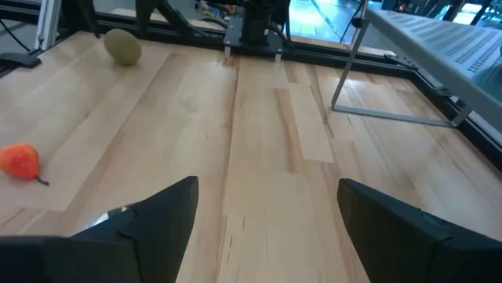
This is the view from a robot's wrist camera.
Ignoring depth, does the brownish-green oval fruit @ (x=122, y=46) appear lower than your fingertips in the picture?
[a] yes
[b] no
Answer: [b] no
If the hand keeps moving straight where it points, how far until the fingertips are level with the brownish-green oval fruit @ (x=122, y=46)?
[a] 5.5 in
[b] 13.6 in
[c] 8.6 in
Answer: [b] 13.6 in
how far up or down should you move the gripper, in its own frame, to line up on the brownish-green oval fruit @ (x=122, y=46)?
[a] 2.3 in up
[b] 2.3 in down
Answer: [a] 2.3 in up
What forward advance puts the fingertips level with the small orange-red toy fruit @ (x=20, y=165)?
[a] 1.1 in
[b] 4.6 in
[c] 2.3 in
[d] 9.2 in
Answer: [b] 4.6 in
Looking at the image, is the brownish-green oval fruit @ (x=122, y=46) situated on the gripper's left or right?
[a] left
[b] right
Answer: [a] left
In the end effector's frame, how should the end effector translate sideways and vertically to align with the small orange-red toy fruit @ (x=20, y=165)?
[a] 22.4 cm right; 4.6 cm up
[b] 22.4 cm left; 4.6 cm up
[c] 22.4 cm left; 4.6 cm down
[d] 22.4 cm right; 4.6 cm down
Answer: [c] 22.4 cm left; 4.6 cm down
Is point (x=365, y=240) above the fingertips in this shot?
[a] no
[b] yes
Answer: [a] no
